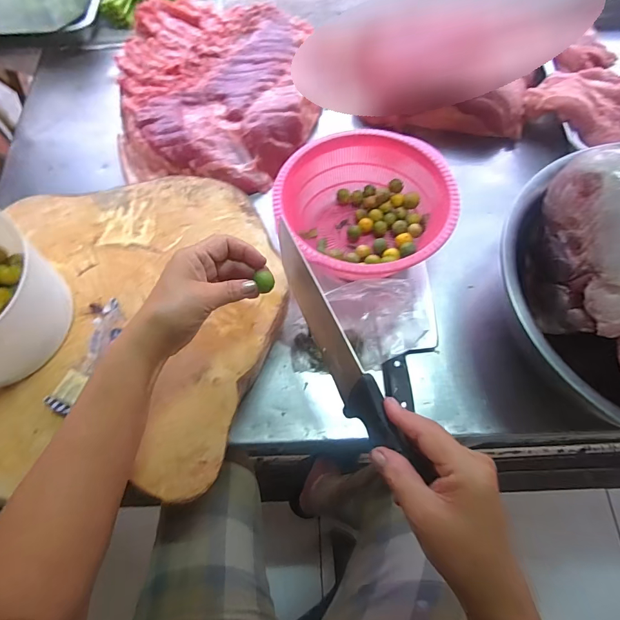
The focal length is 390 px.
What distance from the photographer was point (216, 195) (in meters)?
0.519

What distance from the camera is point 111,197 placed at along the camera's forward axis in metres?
0.511

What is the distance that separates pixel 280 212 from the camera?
1.695 ft

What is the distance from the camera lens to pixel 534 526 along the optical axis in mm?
1041

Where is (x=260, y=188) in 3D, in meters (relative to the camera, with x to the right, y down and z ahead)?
(-0.080, -0.192, 0.634)

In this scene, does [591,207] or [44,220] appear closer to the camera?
[591,207]

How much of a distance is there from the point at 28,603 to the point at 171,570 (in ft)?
0.695

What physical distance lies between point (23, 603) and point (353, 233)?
1.713ft

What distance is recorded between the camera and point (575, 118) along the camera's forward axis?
65.2 centimetres

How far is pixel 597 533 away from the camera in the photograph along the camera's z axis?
3.334ft

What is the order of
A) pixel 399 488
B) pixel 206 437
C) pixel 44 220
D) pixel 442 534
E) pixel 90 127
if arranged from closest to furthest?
pixel 442 534
pixel 399 488
pixel 206 437
pixel 44 220
pixel 90 127

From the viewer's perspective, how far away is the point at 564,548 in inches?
40.03

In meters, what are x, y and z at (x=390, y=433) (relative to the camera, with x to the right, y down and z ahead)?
(0.065, 0.102, 0.312)

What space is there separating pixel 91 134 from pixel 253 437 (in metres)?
0.598

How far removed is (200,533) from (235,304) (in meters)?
0.275

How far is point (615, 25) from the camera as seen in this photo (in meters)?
0.903

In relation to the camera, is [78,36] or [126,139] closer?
[126,139]

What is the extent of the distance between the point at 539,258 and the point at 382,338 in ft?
0.719

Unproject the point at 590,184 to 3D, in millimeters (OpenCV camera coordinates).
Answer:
(274, -121, 393)

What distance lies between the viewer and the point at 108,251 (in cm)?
47.3

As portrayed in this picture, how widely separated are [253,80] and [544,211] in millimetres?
492

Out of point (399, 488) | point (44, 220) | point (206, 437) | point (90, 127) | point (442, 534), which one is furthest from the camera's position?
point (90, 127)

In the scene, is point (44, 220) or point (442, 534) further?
point (44, 220)
